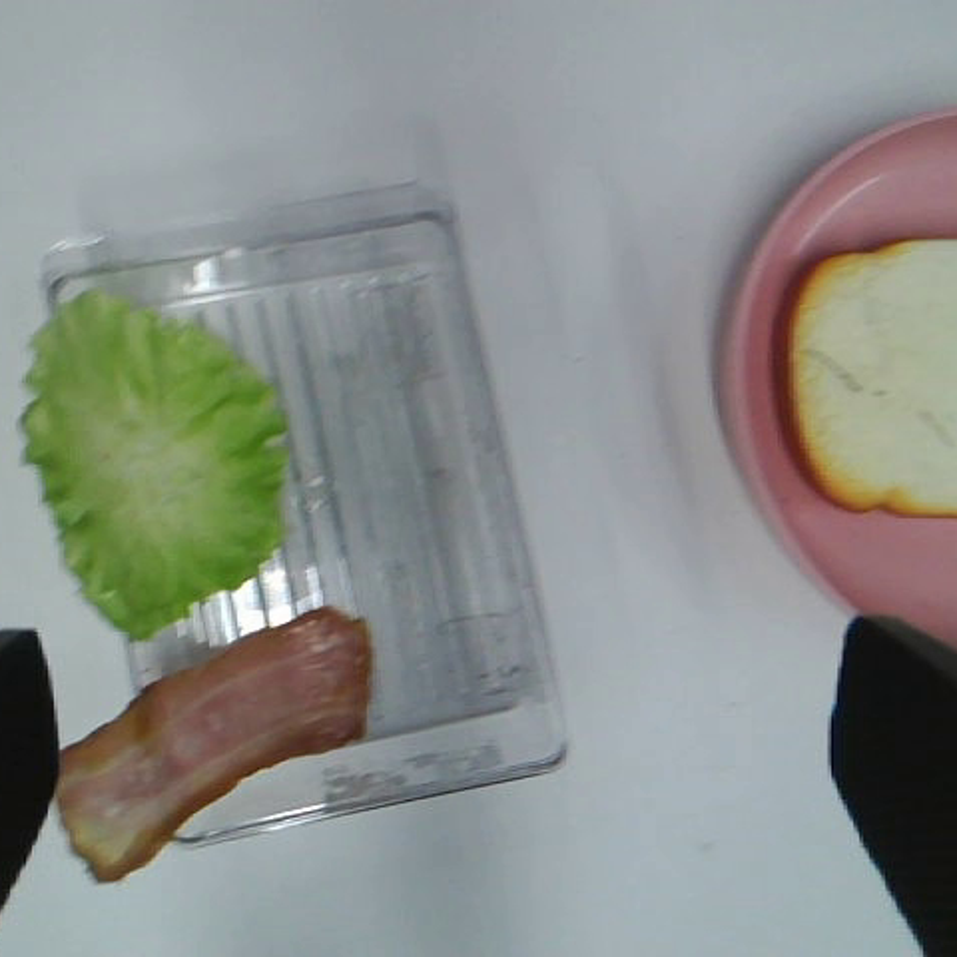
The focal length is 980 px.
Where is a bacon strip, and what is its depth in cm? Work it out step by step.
Pixel: (282, 696)
Opposite edges: (63, 824), (367, 644)
Size in pixels = √((367 − 63)² + (824 − 644)²) = 353 px
True size ≈ 11.8 cm
Distance from the camera = focal length × true size / size in pixels = 980 × 11.8 / 353 = 32.8 cm
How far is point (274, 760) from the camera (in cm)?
35.0
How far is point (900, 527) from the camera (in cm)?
36.8
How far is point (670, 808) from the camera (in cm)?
36.9
